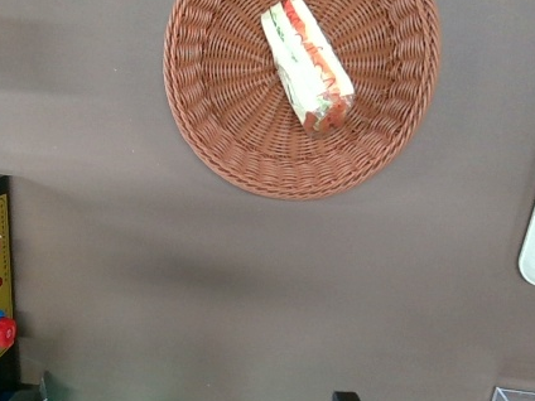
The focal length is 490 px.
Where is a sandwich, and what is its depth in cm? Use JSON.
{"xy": [305, 62], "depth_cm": 48.4}
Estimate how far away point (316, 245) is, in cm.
64.3
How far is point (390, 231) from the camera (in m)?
0.626
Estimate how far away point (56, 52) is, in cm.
60.3
